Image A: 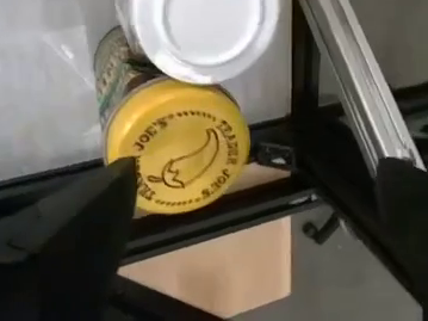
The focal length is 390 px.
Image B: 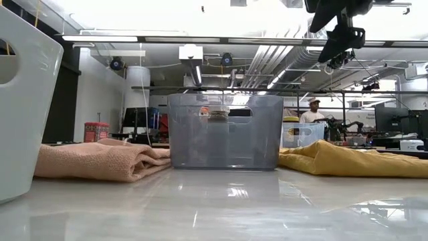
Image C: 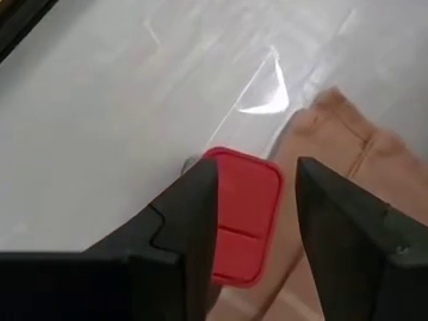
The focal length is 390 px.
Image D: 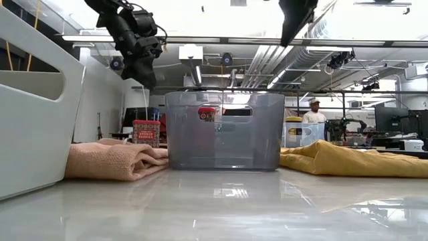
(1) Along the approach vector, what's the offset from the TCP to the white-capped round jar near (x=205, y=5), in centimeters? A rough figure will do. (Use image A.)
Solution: 3 centimetres
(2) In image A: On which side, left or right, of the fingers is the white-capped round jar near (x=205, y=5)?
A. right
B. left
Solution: B
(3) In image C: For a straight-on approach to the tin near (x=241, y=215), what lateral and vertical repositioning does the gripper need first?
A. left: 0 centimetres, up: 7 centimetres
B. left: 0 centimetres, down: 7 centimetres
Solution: B
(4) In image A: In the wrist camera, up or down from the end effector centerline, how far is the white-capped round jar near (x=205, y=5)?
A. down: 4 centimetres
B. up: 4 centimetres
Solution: B
